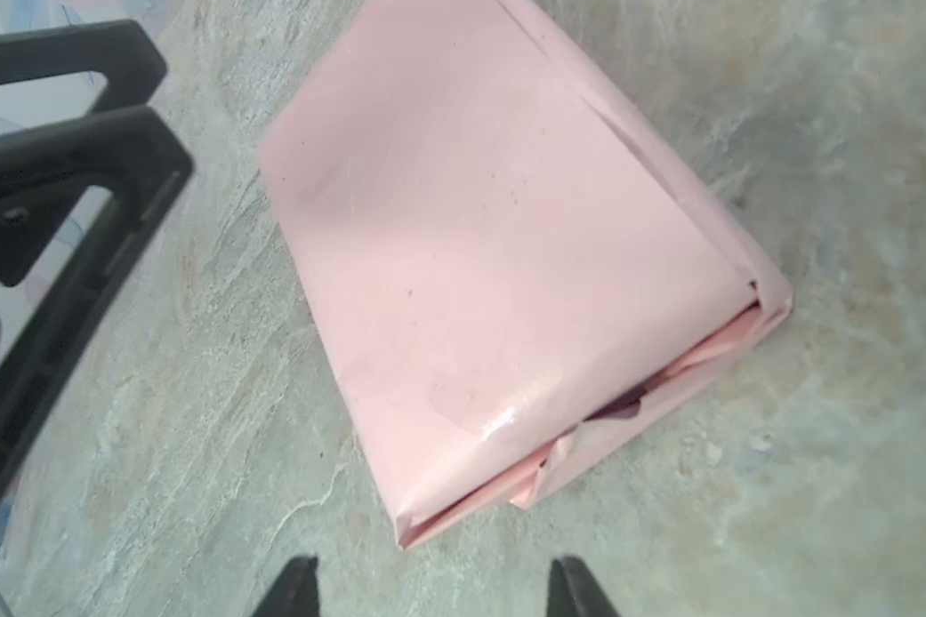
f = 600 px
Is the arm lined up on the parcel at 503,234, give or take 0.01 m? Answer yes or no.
no

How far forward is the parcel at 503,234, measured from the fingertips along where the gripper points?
about 12.3 cm

